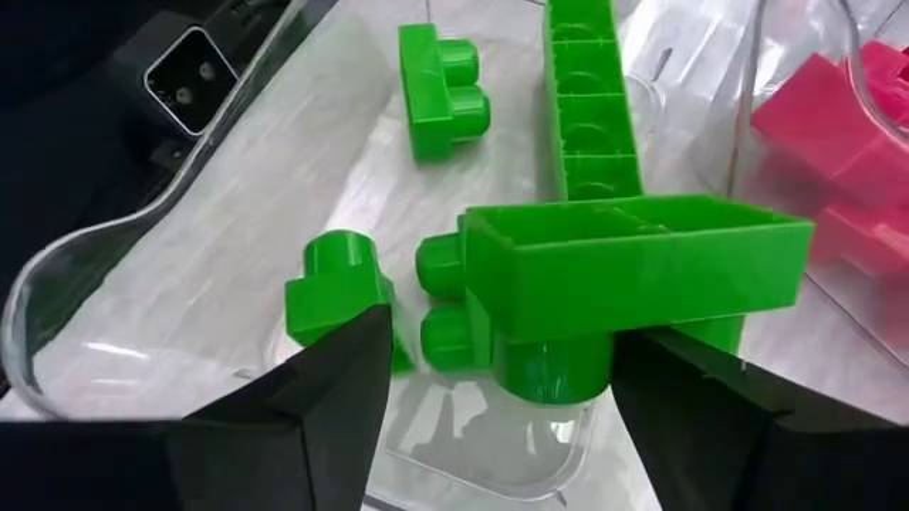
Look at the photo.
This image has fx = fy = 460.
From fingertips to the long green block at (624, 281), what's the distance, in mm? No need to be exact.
38 mm

